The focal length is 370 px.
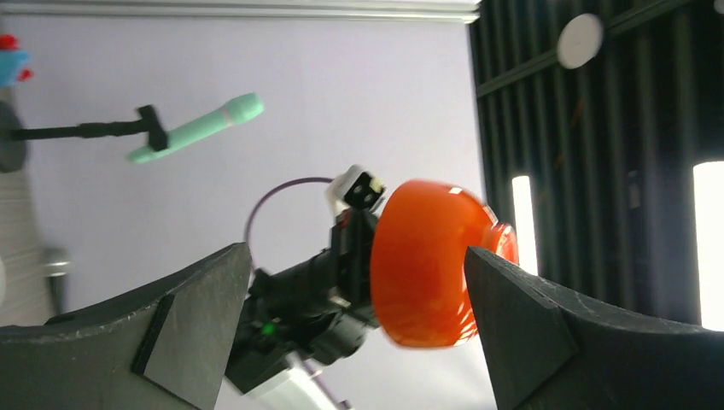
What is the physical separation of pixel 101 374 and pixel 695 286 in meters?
1.890

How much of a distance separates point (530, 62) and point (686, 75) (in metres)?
0.785

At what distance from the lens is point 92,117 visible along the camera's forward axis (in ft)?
2.236

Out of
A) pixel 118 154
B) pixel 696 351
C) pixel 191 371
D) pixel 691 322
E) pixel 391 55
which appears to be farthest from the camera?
pixel 691 322

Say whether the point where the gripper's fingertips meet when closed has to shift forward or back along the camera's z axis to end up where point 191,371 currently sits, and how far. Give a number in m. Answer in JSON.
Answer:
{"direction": "back", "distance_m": 0.051}

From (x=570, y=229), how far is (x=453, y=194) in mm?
1942

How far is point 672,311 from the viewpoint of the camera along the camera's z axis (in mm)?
1445

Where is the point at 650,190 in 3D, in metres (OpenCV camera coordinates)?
(1.179, -0.062, 1.494)

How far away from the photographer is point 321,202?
807 mm

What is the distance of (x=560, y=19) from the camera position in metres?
1.837

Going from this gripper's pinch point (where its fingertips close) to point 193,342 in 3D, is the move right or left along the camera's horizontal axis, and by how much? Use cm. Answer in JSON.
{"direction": "left", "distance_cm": 4.2}

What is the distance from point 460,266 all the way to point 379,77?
723mm

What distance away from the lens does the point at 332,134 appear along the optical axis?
0.810 m

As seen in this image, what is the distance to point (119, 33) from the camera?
692 mm

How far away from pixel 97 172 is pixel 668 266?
1.901 metres

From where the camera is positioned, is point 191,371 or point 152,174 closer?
point 191,371

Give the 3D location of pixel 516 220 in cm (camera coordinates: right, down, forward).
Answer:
(93.0, 8.8, 222.1)

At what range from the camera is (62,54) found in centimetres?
66.7

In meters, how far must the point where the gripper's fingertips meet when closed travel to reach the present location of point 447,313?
0.073

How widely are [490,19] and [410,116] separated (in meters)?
1.905

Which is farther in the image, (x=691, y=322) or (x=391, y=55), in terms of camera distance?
(x=691, y=322)

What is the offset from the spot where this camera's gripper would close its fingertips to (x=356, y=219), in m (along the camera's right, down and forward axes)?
(-0.002, -0.006, 0.199)

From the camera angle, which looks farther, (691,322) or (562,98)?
(562,98)

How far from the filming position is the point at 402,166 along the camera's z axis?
85.8cm

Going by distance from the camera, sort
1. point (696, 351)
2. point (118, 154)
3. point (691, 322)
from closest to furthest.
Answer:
point (696, 351) < point (118, 154) < point (691, 322)

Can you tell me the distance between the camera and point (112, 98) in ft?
2.264

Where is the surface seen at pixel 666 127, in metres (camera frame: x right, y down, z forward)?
(1.211, -0.312, 1.452)
